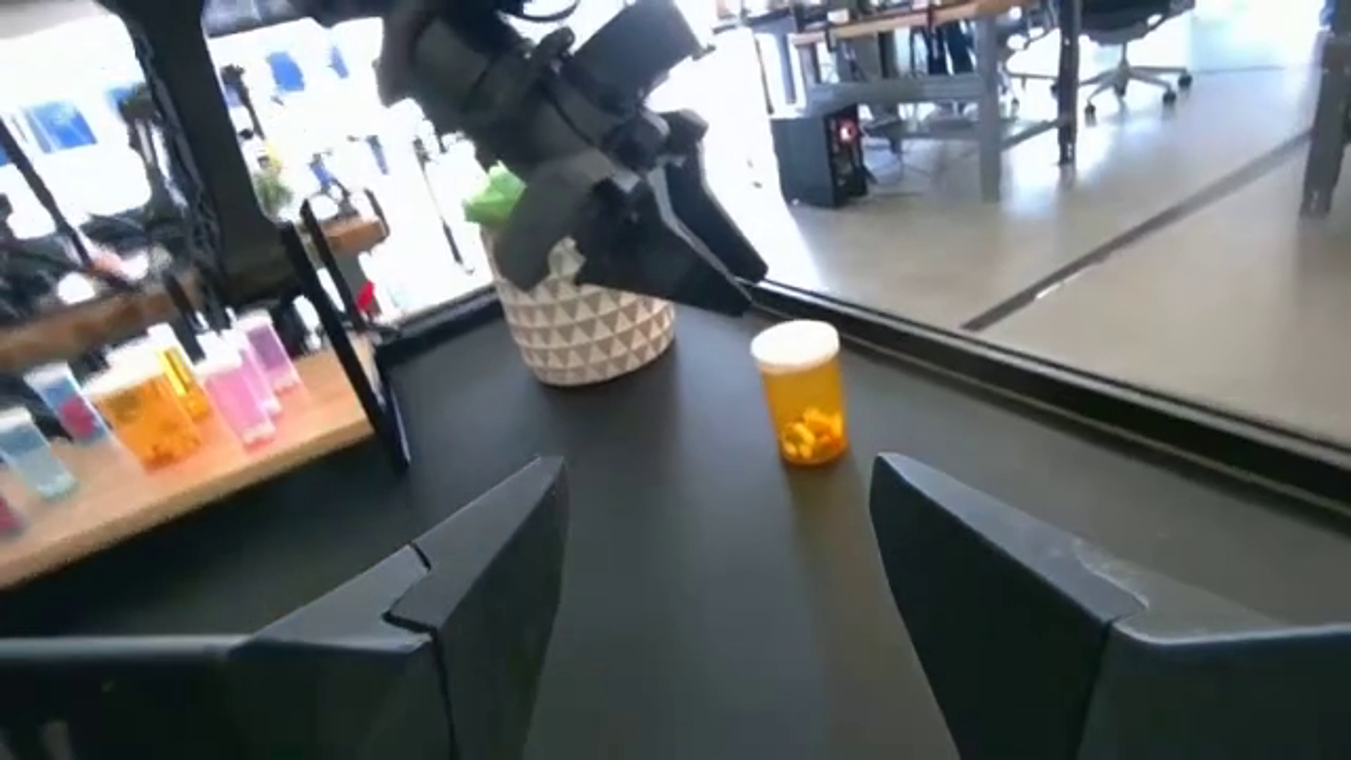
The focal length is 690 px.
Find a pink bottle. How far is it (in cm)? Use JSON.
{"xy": [218, 370], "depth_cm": 44.4}
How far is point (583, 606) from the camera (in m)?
0.32
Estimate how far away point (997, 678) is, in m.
0.07
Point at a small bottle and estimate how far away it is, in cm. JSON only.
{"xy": [45, 484], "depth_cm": 46.1}
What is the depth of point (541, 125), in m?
0.30
